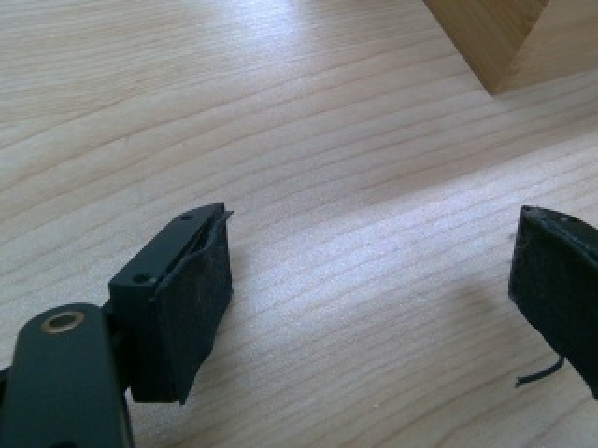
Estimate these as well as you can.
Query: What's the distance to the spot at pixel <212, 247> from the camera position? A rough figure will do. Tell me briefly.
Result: The camera is 3 in from the spot at pixel <212, 247>.
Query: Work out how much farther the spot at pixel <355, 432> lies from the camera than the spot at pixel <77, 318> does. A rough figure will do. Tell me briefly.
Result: Something like 1 in.
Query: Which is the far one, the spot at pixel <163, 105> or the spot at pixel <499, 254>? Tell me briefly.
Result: The spot at pixel <163, 105> is further away.
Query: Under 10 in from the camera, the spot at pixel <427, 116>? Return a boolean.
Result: True
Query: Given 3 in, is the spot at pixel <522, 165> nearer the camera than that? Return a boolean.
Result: False
